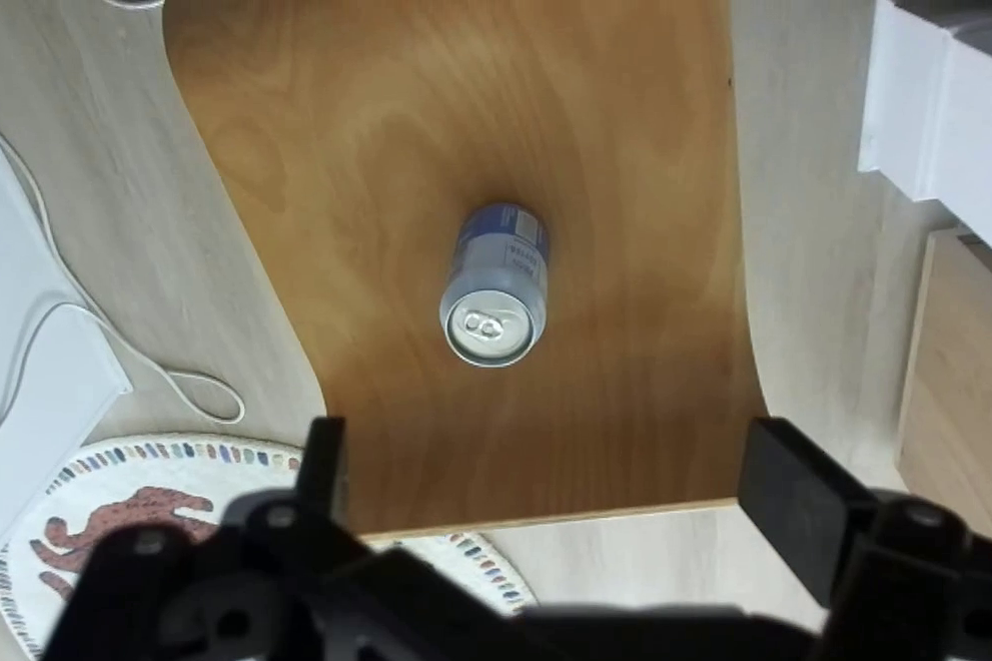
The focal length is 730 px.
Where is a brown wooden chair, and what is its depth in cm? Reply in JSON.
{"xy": [609, 441], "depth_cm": 59.9}
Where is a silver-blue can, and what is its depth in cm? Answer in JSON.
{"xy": [498, 286], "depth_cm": 46.1}
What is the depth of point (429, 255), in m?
0.564
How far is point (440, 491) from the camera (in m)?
0.620
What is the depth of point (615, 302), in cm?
57.2
